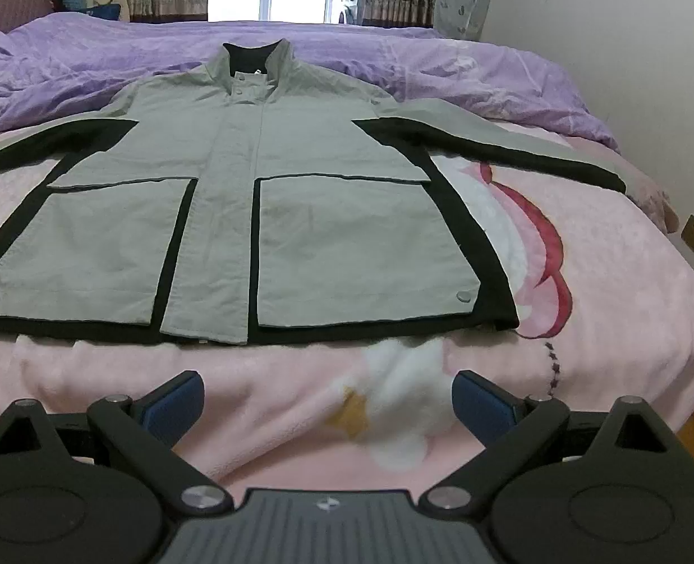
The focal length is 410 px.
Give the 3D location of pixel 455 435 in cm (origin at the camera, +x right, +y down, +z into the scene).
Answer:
(8.6, 12.1, 30.7)

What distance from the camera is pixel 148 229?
0.373 m

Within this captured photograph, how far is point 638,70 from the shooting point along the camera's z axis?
1182mm

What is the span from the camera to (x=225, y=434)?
0.262 m

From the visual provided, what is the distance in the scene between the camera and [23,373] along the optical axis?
0.786 ft

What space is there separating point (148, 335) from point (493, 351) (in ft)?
0.888

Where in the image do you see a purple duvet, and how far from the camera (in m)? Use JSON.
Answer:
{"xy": [17, 69], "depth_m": 0.717}

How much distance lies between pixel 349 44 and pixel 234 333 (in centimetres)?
86.5

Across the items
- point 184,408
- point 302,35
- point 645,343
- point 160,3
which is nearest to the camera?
point 184,408

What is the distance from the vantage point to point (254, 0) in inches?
134.20

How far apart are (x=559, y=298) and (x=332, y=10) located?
4.109 meters

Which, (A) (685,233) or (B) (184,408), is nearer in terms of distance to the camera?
(B) (184,408)

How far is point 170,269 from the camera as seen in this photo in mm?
338

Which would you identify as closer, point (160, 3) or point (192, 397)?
point (192, 397)

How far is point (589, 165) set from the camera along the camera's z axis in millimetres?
675

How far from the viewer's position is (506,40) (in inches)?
81.62

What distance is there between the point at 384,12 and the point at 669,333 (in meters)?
2.705

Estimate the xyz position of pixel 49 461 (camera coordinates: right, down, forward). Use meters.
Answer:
(-0.051, 0.031, 0.054)
